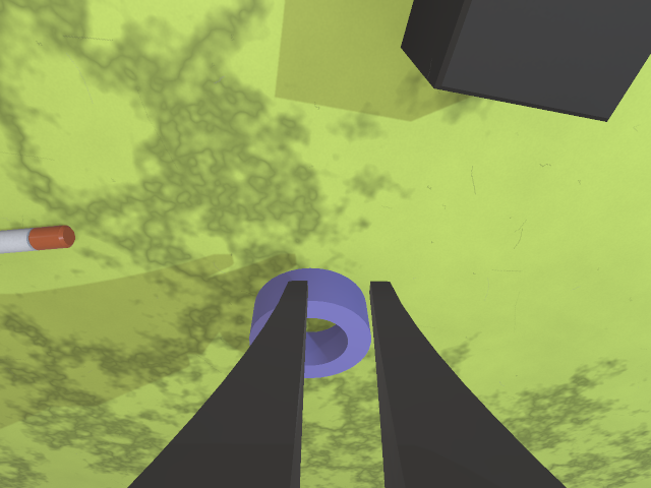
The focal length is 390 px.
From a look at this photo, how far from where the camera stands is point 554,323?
19.3 centimetres

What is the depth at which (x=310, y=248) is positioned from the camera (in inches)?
6.28

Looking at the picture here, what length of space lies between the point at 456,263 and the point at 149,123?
129 millimetres

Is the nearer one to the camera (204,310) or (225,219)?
(225,219)

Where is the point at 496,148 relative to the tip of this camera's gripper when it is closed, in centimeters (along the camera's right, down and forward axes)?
(5.5, -4.6, 0.7)

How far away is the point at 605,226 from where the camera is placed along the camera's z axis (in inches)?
6.18

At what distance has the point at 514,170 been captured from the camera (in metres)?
0.140

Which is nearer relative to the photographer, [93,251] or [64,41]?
[64,41]

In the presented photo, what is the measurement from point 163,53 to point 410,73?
2.87 inches

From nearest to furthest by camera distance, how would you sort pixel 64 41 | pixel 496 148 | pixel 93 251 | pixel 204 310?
pixel 64 41 → pixel 496 148 → pixel 93 251 → pixel 204 310

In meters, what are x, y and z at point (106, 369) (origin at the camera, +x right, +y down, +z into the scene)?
(-0.115, 0.066, 0.206)

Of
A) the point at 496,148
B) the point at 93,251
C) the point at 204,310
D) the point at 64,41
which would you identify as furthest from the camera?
the point at 204,310

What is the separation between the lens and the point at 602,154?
0.450 ft

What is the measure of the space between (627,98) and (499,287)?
0.086 m

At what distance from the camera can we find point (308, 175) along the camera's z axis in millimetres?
139

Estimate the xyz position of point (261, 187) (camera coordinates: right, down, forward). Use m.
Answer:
(-0.023, -0.020, 0.142)

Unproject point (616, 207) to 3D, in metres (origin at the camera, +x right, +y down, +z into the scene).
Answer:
(0.113, -0.014, 0.152)

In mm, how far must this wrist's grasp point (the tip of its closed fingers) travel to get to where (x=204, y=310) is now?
82

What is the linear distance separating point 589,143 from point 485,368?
0.428ft

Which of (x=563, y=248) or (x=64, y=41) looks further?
(x=563, y=248)

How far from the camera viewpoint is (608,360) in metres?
0.214

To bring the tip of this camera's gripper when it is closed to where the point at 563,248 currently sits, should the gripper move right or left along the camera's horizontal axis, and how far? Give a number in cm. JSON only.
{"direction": "right", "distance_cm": 9.5}

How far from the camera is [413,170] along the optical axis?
139 millimetres

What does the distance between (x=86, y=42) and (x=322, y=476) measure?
30.4 centimetres

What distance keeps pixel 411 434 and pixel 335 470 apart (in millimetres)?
247

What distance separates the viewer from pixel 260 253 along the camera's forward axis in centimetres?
16.0
